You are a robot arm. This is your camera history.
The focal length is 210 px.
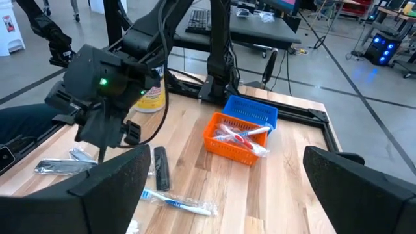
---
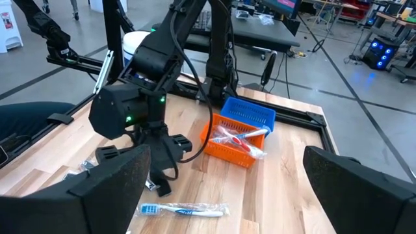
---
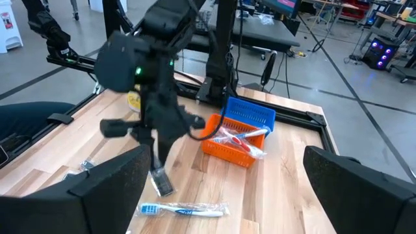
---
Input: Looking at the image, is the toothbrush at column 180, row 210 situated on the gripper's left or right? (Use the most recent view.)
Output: Confirmed: left.
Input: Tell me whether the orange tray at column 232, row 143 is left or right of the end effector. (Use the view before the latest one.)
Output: The orange tray at column 232, row 143? right.
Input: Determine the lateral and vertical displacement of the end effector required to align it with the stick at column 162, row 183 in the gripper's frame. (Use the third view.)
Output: Shift it 4.2 inches left and 9.3 inches down.
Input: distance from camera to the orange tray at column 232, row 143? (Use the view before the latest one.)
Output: Somewhere near 20.8 inches.
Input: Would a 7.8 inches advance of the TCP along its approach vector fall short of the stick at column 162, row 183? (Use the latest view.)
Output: Yes
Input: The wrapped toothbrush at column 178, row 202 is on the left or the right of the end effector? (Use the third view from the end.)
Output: Going by the photo, left.
